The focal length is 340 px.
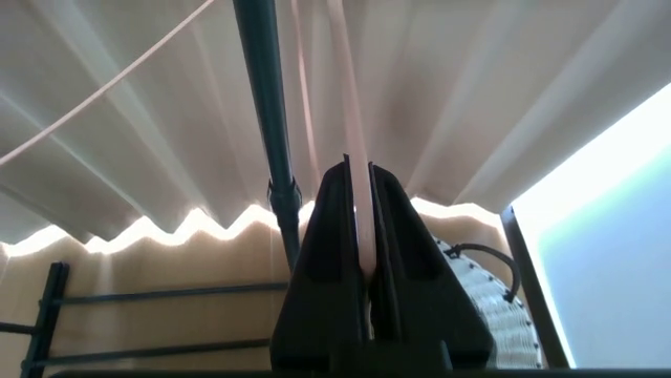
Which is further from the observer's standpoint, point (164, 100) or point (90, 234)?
point (90, 234)

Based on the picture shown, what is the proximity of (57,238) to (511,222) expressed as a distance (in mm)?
1391

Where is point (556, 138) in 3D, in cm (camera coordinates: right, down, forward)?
(56.6, -13.1, 85.5)

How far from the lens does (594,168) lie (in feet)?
2.707

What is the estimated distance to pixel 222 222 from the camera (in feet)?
3.485

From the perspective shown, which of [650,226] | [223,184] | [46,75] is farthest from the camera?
[223,184]

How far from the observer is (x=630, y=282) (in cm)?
79.4

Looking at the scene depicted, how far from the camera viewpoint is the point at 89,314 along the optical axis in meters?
0.933

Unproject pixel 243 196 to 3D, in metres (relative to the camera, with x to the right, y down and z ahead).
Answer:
(-0.273, 0.022, 1.056)

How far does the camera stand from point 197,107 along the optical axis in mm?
684

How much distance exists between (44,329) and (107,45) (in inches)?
32.33

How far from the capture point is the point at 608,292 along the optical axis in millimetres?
847

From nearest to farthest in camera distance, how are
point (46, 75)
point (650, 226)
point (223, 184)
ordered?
point (46, 75), point (650, 226), point (223, 184)

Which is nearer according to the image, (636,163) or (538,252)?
(636,163)

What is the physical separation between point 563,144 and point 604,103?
15.4 centimetres

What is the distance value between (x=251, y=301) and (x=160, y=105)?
1.978 feet

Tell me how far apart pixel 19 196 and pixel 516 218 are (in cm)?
136.3

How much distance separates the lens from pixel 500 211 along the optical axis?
3.676 ft

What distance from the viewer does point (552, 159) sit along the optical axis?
35.86 inches

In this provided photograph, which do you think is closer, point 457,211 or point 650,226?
point 650,226

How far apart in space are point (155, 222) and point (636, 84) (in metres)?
1.219

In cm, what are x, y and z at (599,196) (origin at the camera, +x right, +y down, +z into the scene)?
(65.5, 1.7, 82.6)

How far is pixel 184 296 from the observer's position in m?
0.981
